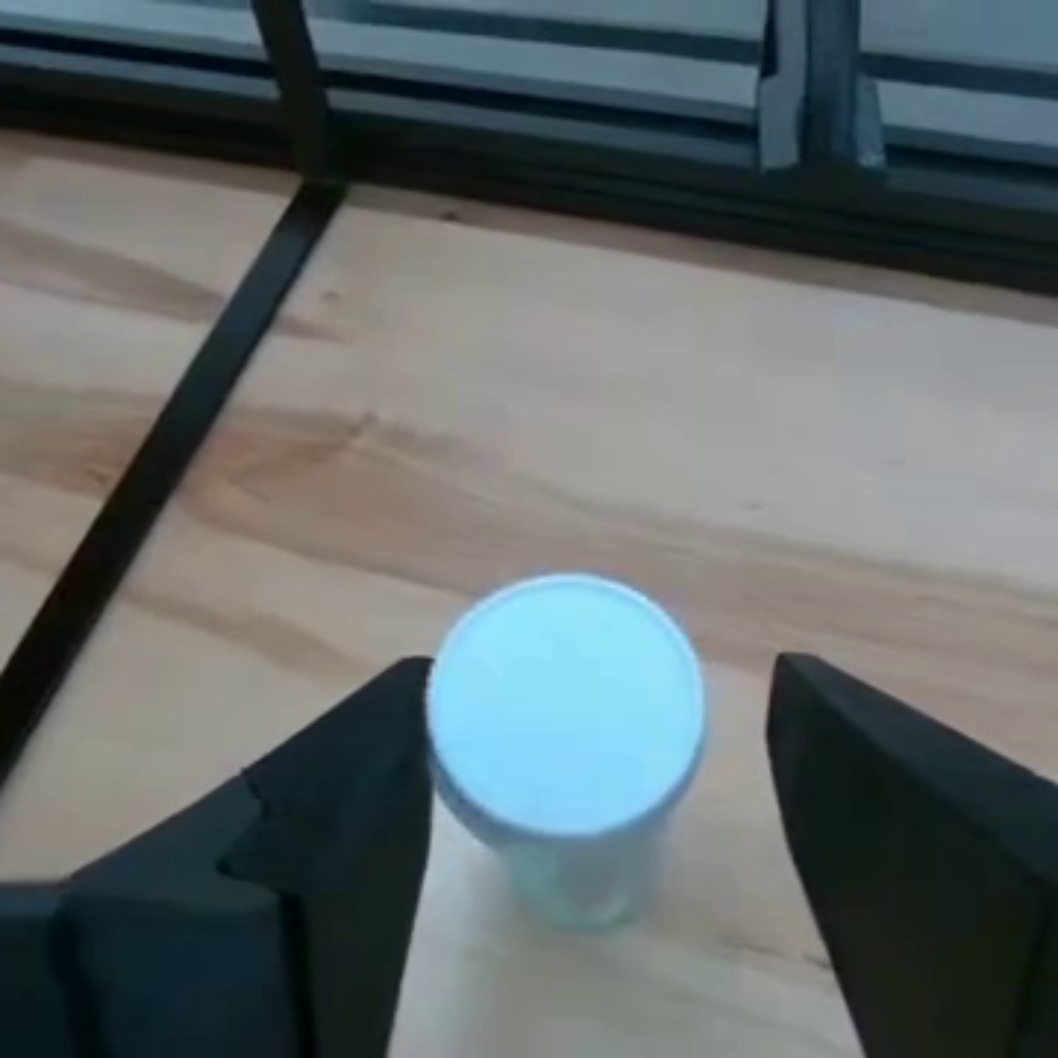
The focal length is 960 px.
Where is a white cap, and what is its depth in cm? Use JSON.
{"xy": [568, 709], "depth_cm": 8.6}
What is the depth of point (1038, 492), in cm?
16.2
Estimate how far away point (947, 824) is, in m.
0.068
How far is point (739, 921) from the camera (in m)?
0.131
